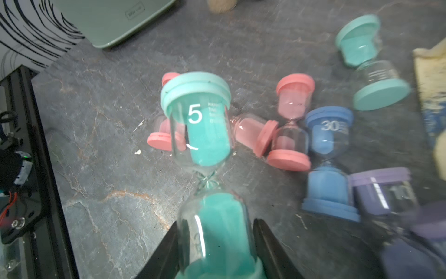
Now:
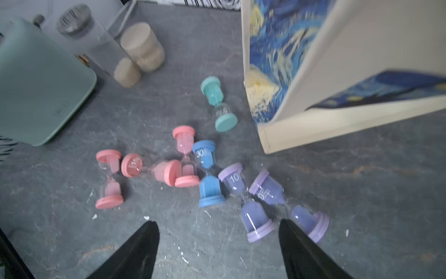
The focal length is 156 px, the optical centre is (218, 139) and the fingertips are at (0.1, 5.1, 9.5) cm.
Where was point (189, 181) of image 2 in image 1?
[293, 160]
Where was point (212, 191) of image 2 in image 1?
[334, 195]
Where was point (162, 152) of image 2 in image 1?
[246, 107]
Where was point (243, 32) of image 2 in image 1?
out of view
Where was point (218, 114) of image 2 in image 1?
[371, 78]
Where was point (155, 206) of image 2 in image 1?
[220, 173]
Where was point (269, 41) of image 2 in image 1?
out of view
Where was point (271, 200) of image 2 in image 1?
out of view
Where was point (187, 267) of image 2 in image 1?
out of view
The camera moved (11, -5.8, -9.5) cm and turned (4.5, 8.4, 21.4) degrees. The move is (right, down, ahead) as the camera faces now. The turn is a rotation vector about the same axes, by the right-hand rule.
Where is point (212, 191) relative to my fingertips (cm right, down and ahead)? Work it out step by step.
Same point in image 1: (334, 195)
Lens distortion: small
With the camera's turn undone = (334, 195) rotated by (-4.5, -8.4, -21.4) degrees = (317, 164)
Parallax in x = 317 − 212 = 105 px
Pixels from centre = 317 − 218 = 99 px
Depth = (focal length × move right − pixels from centre × move ahead) / parallax = (156 × 11 − 99 × (-9.5)) / 105 = (1716 − (-940.5)) / 105 = 2656.5 / 105 = 25.3 cm
Right of the camera ≈ -1.1 cm
Down from the camera ≈ 8.0 cm
Offset = (right, down, depth) − fingertips = (-1.1, 8.0, 25.3) − (0.1, 5.1, 9.5) = (-1.2, 2.9, 15.8) cm
Would closing now pinch that exact spot? no
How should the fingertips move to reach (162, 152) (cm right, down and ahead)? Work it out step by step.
Same point in image 1: (246, 107)
Lens distortion: small
With the camera's turn undone = (246, 107) rotated by (-4.5, -8.4, -21.4) degrees = (212, 116)
Parallax in x = 212 − 162 = 50 px
Pixels from centre = 212 − 218 = -6 px
Depth = (focal length × move right − pixels from centre × move ahead) / parallax = (156 × 11 − (-6) × (-9.5)) / 50 = (1716 − 57) / 50 = 1659 / 50 = 33.2 cm
Right of the camera = (x − centre x) × depth / focal length = (162 − 218) × 33.2 / 156 = -11.9 cm
Down from the camera = (y − centre y) × depth / focal length = (152 − 139) × 33.2 / 156 = 2.8 cm
Offset = (right, down, depth) − fingertips = (-11.9, 2.8, 33.2) − (0.1, 5.1, 9.5) = (-12.0, -2.3, 23.7) cm
Would closing now pinch that exact spot? no
